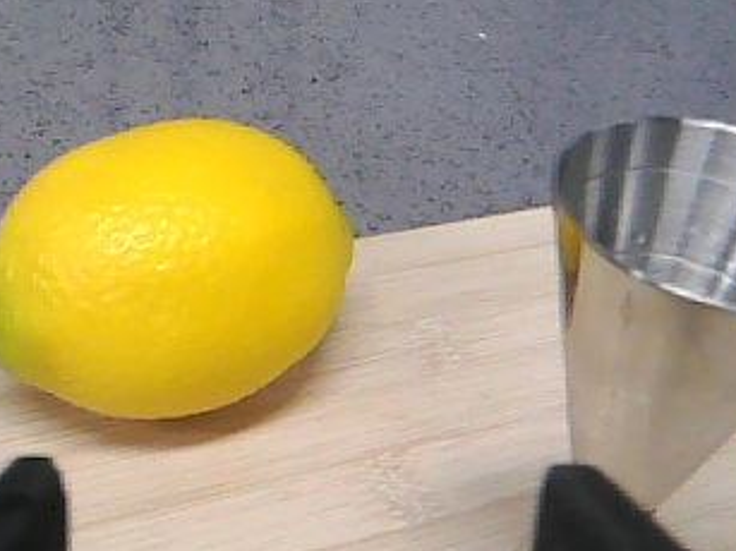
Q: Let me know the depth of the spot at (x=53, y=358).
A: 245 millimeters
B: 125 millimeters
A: A
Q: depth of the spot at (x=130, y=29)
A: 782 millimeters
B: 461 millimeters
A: B
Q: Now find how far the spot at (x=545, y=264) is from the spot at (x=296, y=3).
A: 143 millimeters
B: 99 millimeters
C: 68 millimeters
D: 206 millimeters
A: D
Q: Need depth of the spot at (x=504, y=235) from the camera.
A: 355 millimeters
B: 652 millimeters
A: A
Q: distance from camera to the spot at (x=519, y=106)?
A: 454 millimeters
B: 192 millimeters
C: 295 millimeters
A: A
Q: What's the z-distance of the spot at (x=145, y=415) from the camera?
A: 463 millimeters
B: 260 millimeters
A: B
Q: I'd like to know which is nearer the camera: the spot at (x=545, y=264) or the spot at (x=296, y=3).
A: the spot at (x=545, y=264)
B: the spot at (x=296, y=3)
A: A
